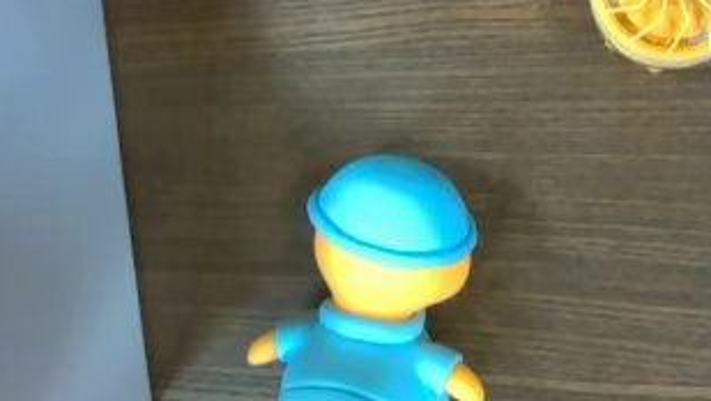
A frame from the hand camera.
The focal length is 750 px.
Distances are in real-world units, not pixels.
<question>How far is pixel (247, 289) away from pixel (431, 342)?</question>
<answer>8.1 cm</answer>
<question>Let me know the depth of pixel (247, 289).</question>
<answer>28.8 cm</answer>
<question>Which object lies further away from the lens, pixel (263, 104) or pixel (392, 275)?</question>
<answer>Pixel (263, 104)</answer>
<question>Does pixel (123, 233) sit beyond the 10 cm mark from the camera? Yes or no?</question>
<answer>Yes</answer>
